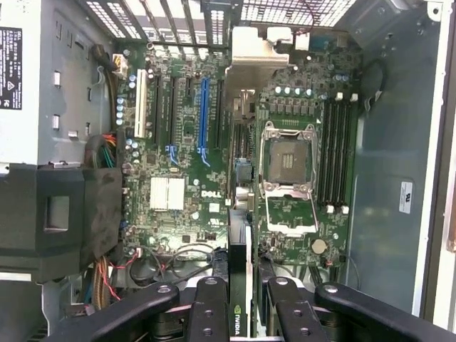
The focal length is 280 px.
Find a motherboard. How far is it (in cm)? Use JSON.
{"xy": [179, 193], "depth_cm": 36.9}
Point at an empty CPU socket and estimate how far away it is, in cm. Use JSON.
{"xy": [286, 160], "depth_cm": 37.5}
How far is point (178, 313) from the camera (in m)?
0.09
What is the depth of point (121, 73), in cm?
34.7
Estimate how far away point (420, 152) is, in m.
0.25
